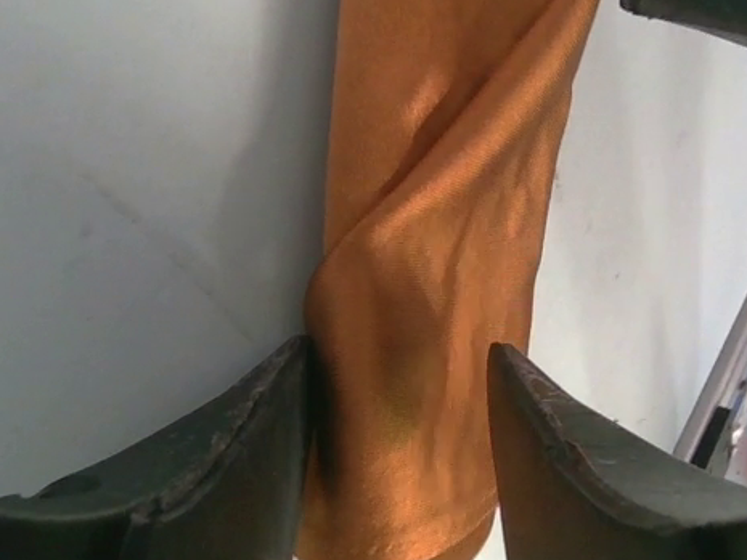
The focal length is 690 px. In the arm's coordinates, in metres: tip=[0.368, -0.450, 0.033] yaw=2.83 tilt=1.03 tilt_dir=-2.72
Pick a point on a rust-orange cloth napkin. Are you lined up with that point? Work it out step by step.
Rust-orange cloth napkin: pixel (445, 125)
Going straight down, the gripper lands at: (391, 354)
Error right in the image ≈ 0.009 m
Error up in the image ≈ 0.048 m
Image right, in the arm's axes = (cos(yaw), sin(yaw)) = (cos(2.83), sin(2.83)) = (-0.952, 0.307)
Image up, in the arm's axes = (-sin(yaw), cos(yaw)) = (-0.307, -0.952)
Move = error right · image right + error up · image up = 0.009 · (-0.952, 0.307) + 0.048 · (-0.307, -0.952) = (-0.023, -0.043) m
Target = tip + move = (0.368, -0.450) + (-0.023, -0.043) = (0.345, -0.493) m
Length of the move = √((-0.023)² + (-0.043)²) = 0.049 m
Lined up (within 0.02 m)? 0.049 ≥ 0.02, so no
